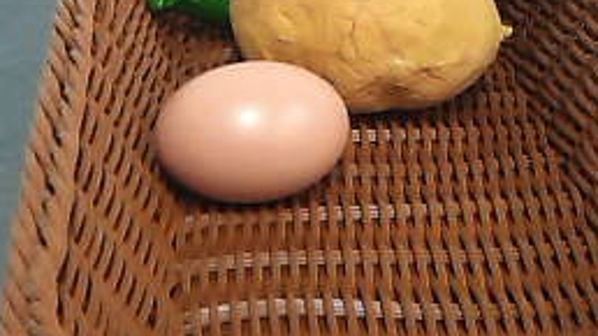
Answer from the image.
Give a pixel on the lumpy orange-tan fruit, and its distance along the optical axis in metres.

[367, 12], 0.339 meters

